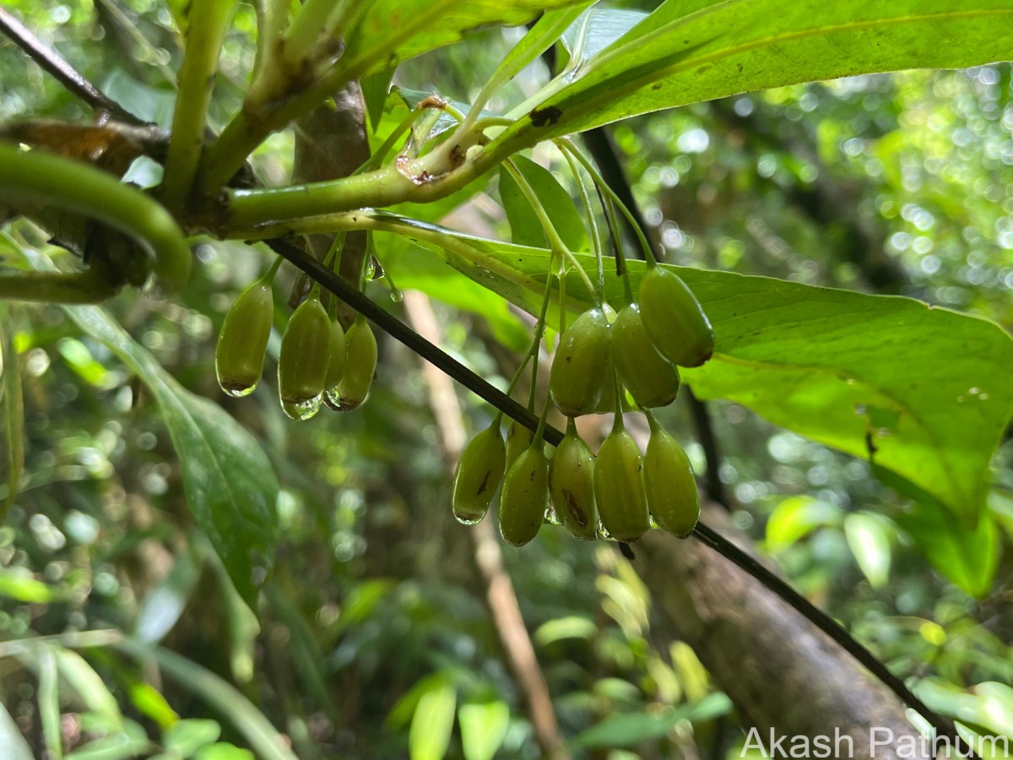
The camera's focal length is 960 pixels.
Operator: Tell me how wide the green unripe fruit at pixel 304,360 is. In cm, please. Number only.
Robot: 0.7
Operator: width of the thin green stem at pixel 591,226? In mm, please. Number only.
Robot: 1
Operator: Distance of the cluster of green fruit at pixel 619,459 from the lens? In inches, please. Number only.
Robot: 5.2
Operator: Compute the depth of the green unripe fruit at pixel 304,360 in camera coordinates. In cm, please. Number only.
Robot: 13.1
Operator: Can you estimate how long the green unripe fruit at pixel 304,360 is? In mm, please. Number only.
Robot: 17
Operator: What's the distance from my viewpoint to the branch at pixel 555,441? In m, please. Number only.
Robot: 0.142
